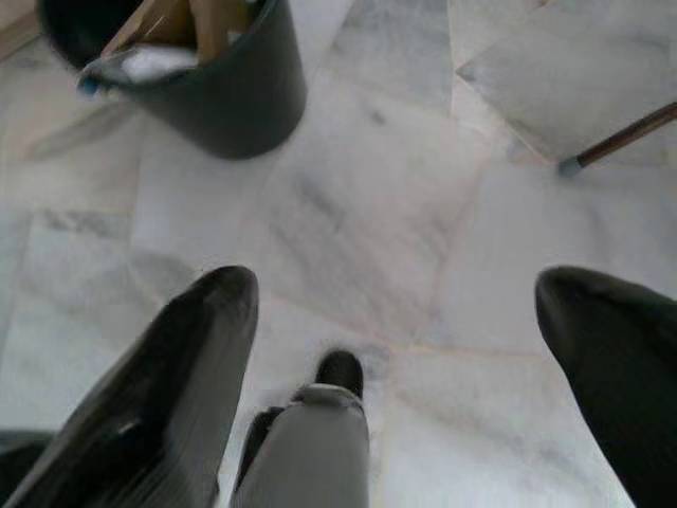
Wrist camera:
measured depth of the point at (201, 339): 6.7 centimetres
the point at (104, 159) depth estimate: 77.4 centimetres
sensor-to-point at (290, 311) distance: 66.6 centimetres
dist the point at (104, 159) to the point at (290, 311): 44.7 centimetres
closer to camera (the point at (557, 104) vs the point at (199, 284)): The point at (199, 284)
the point at (372, 271) / the point at (199, 284) distance: 58.7 centimetres
